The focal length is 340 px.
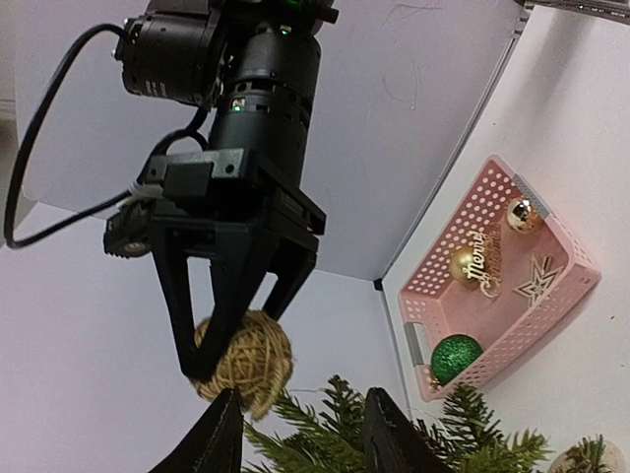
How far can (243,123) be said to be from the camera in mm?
164

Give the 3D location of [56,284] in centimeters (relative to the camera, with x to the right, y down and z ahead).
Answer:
(-50.6, 10.8, 54.4)

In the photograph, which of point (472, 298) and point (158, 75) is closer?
point (158, 75)

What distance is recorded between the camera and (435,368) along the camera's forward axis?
0.42 meters

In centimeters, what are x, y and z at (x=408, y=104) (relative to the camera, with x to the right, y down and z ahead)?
(19.4, -24.0, 58.8)

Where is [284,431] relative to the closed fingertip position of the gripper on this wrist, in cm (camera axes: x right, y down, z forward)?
(-3.5, 28.3, 40.1)

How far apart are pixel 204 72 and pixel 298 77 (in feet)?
0.18

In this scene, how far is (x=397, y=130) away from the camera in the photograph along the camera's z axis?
619 millimetres

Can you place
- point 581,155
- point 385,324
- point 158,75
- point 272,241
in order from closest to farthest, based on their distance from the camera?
point 272,241
point 158,75
point 581,155
point 385,324

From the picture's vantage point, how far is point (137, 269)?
649mm

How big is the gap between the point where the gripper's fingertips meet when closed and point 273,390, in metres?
0.06

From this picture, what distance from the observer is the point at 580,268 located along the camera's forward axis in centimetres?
24.8

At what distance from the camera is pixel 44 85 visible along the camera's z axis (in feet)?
1.66

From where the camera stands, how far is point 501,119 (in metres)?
0.49

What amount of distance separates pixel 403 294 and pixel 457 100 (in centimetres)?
38.7

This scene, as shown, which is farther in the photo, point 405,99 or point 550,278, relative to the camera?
point 405,99

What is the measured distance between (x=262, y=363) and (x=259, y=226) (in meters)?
0.06

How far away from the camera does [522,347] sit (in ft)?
1.09

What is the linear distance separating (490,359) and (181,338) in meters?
0.35

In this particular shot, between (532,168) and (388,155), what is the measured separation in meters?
0.30

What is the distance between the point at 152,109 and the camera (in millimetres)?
571

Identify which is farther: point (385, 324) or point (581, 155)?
point (385, 324)

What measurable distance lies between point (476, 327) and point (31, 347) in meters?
0.75

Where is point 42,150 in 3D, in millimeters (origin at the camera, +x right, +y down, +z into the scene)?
(-607, -186, 592)

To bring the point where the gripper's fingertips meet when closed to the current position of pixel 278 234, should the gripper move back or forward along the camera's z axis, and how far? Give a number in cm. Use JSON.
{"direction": "forward", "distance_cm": 5.7}

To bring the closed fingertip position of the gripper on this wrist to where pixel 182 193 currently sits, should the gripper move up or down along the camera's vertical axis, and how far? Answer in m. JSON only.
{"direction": "up", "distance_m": 0.069}

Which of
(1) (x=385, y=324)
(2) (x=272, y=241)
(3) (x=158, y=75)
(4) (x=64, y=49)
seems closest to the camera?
(2) (x=272, y=241)
